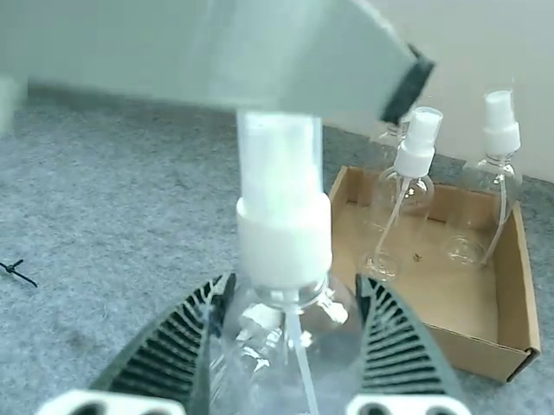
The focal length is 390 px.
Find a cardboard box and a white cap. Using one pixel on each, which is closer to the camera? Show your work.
Cardboard box: pixel (478, 310), depth ≈ 29.7 cm
White cap: pixel (500, 129), depth ≈ 26.0 cm
Depths: 26.0 < 29.7
Answer: white cap
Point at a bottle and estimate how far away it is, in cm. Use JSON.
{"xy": [489, 181], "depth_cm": 28.6}
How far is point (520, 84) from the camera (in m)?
0.395
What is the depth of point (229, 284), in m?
0.116
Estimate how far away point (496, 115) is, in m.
0.258
